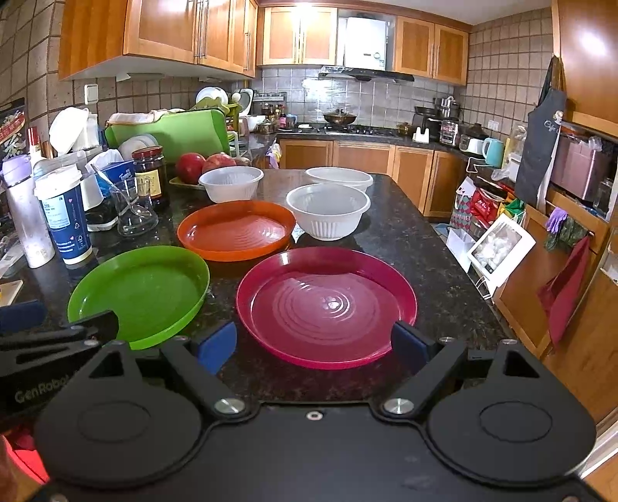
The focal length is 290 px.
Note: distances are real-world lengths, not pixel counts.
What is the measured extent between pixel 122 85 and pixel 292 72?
2.206 metres

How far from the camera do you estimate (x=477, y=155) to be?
7.054 ft

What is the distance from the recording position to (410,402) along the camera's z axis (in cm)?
5.7

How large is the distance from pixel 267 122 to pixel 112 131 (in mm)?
2051

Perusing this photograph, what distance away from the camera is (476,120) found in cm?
238.0

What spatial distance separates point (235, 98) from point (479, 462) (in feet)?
8.142

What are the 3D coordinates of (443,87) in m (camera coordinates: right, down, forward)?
(1.459, -1.957, 2.719)

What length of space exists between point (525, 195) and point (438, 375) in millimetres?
1730

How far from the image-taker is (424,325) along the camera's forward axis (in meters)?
0.294

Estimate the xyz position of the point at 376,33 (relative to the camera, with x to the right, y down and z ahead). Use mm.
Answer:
(591, -2237, 2228)

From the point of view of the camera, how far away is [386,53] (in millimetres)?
2363

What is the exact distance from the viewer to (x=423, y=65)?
2368mm

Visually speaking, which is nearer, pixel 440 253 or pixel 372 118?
pixel 440 253

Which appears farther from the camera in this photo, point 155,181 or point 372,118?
point 372,118

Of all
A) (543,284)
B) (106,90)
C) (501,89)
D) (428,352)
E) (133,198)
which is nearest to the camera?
(428,352)

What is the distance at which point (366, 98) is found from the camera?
9.387ft

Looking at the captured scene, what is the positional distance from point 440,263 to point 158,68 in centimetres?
147.1

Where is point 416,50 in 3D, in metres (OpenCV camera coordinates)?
(1.010, -2.109, 2.291)

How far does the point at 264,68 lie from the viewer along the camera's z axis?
2.587 m

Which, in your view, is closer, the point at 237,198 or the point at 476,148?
the point at 237,198

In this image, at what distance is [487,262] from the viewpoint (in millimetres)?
1499

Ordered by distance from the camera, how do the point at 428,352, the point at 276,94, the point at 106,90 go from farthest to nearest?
the point at 276,94 → the point at 106,90 → the point at 428,352

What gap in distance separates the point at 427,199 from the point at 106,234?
2.967 meters
